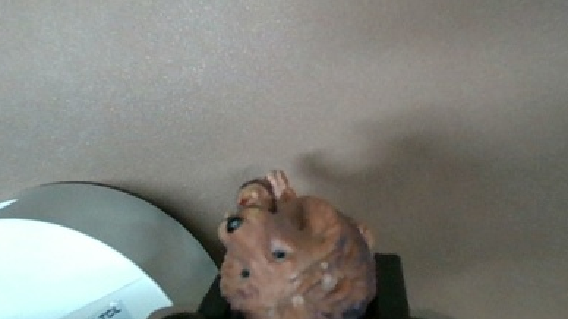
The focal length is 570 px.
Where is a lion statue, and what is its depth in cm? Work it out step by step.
Position in the image: (299, 269)
Edge pixels: (229, 304), (369, 304)
Size in the image = 369 − 229 = 140 px
Physical size ≈ 3.0 cm
Distance from the camera = focal length × physical size / size in the image = 570 × 3.0 / 140 = 12.2 cm
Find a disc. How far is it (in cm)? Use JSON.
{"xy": [8, 300], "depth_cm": 17.5}
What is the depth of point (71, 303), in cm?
17.5
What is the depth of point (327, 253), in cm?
12.0
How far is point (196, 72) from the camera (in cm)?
19.5
